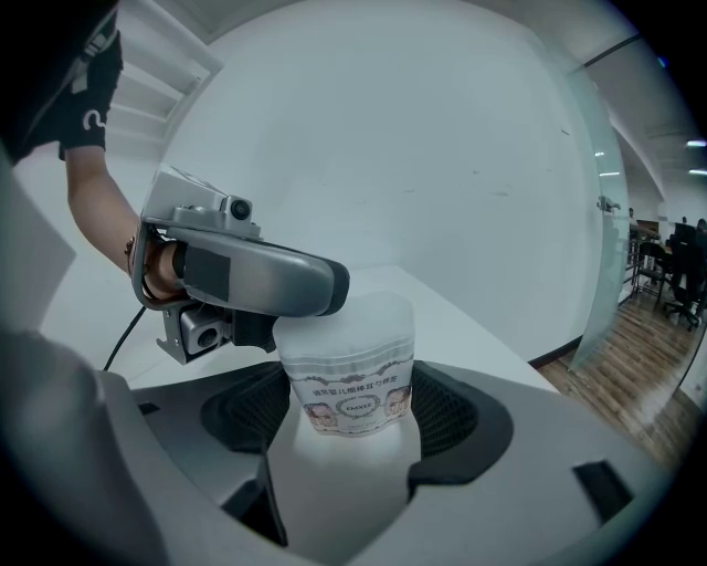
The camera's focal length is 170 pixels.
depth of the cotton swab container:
68 millimeters
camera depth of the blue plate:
not in the image
